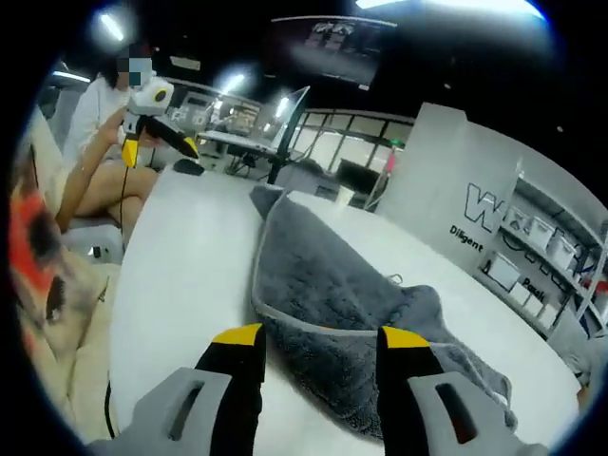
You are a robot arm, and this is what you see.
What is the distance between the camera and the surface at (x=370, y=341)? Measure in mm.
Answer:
159 millimeters.
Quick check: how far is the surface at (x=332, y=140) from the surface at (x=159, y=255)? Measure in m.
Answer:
4.809 meters.
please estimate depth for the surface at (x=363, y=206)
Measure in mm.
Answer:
2882 millimeters.
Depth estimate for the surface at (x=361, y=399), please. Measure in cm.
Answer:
11.1 centimeters.
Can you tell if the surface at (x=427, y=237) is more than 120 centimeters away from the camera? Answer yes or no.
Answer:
Yes.
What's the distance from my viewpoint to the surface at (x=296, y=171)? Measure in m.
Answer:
2.397 meters.
